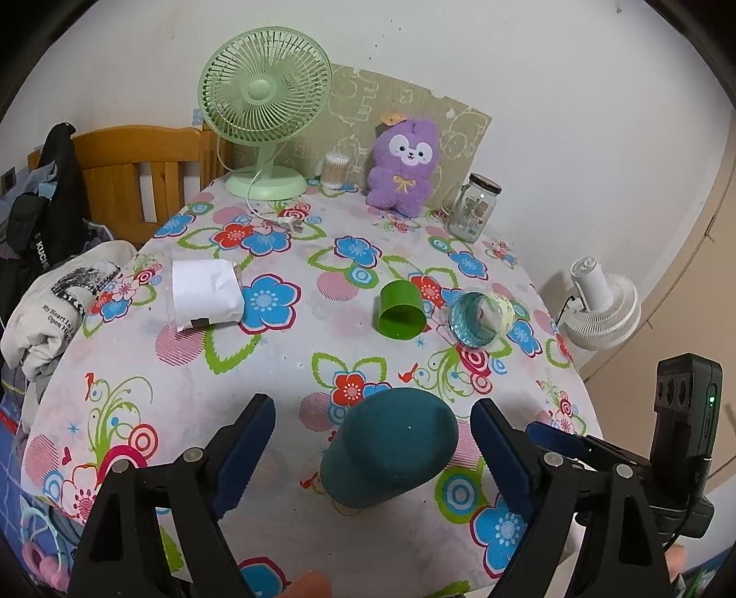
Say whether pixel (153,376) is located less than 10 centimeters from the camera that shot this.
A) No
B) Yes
A)
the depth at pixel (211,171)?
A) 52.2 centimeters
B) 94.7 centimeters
A)
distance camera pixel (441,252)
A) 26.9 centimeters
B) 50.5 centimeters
B)
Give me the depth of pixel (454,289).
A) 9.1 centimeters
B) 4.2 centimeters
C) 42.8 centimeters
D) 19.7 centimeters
C)
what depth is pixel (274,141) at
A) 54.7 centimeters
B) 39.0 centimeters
B)
